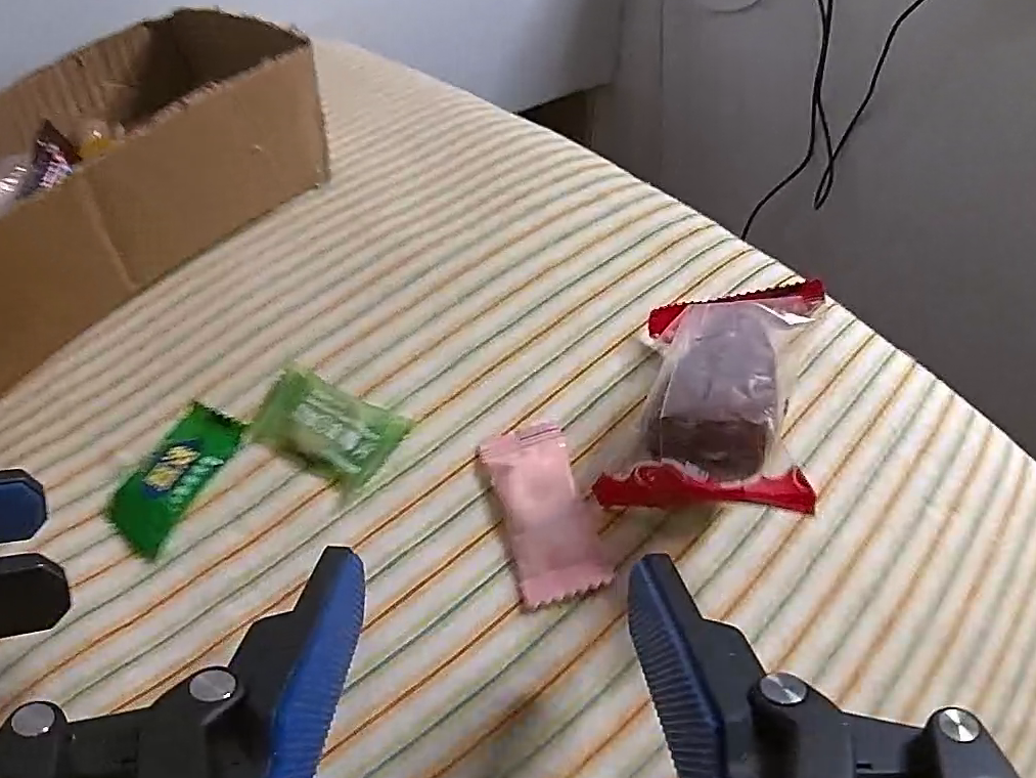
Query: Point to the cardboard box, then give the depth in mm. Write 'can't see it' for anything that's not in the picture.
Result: (97,211), 174 mm
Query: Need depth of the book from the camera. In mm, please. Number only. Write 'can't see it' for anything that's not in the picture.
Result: can't see it
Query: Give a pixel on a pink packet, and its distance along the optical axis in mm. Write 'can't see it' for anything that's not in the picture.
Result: (544,513), 153 mm
